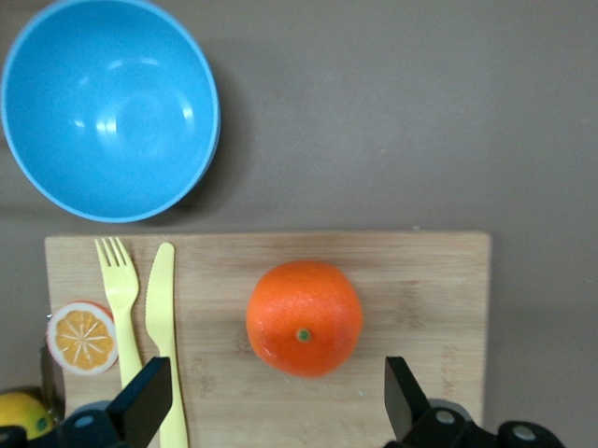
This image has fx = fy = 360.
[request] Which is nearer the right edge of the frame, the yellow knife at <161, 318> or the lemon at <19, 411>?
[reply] the yellow knife
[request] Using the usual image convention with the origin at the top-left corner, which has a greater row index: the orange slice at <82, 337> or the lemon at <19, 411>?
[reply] the lemon
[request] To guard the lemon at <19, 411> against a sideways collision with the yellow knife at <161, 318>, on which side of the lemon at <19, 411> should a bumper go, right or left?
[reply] right
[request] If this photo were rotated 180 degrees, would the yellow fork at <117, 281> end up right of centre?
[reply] yes
